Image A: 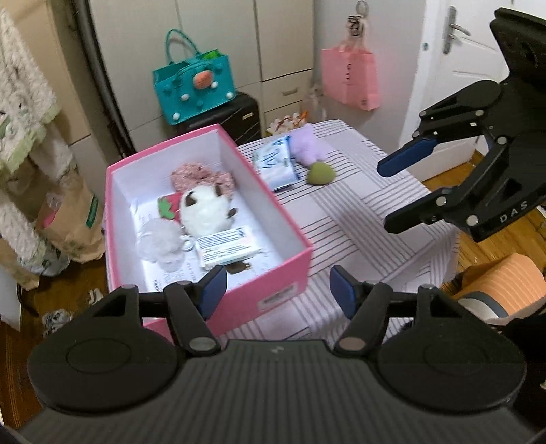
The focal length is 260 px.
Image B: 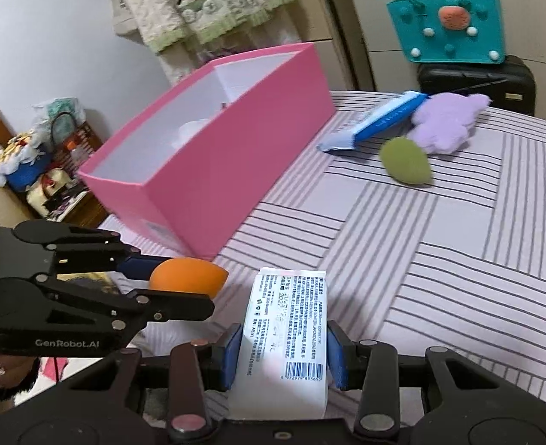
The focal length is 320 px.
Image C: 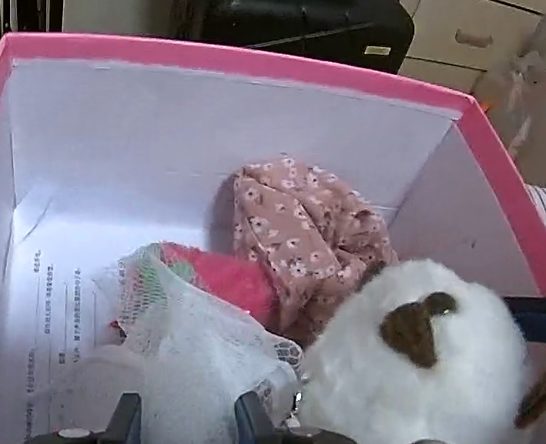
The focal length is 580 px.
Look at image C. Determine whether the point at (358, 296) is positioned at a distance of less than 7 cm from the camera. No
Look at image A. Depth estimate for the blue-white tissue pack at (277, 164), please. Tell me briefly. Roughly 43.6 cm.
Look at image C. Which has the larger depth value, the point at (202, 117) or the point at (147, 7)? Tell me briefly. That would be the point at (147, 7).
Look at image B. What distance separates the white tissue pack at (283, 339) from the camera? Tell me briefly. That's 13.3 cm.
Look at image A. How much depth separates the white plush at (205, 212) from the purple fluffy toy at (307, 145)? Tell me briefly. About 14.0 cm further away.
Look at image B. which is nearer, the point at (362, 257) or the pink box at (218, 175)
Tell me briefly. The point at (362, 257) is the nearer one.
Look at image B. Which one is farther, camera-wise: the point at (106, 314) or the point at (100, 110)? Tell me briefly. That's the point at (100, 110).
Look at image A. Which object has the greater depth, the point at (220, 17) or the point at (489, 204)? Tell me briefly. The point at (220, 17), I'd say.
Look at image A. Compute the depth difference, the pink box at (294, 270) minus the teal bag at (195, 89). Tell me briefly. Looks like -56.7 cm.
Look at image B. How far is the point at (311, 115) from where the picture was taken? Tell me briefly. The camera is 37.9 cm from the point at (311, 115).
